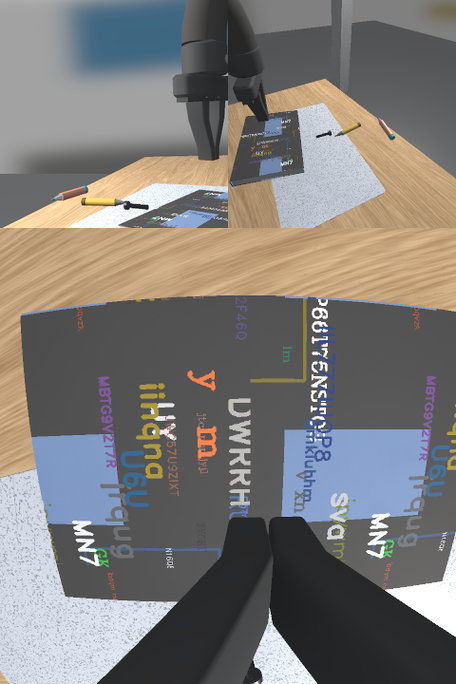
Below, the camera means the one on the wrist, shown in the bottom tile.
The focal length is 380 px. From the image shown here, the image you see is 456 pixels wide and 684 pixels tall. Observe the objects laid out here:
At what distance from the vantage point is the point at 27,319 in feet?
0.487

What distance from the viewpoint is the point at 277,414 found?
0.540 feet

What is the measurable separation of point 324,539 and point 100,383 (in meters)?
0.131

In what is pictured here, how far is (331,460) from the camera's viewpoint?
17.2 cm

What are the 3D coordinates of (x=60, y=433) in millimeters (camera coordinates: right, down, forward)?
(-78, -11, 165)

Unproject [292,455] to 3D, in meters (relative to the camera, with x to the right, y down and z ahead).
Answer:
(0.029, 0.000, 0.171)

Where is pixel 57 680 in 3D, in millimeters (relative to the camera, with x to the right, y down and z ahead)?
(-134, 178, 243)

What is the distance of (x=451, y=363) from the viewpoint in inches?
6.24

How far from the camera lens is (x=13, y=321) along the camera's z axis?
6.60 inches

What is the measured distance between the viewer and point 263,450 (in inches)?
6.67

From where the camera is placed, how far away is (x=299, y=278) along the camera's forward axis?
0.166 m

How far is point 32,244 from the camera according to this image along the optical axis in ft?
0.512

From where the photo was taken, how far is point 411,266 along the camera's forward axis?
164mm
